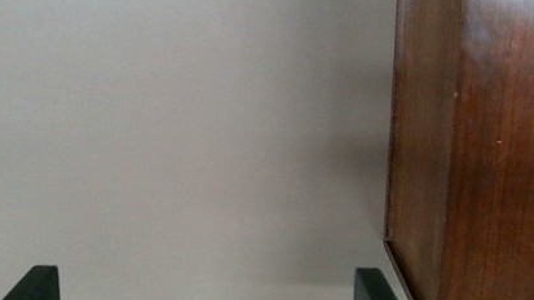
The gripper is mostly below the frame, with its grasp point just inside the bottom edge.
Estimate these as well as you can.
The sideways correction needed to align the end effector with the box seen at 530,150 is 242mm right.
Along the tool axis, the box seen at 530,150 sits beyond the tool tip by 232mm.
